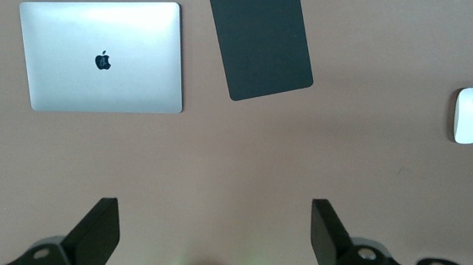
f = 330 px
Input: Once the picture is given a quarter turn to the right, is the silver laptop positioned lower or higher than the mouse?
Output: Higher
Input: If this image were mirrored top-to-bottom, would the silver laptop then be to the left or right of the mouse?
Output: Left
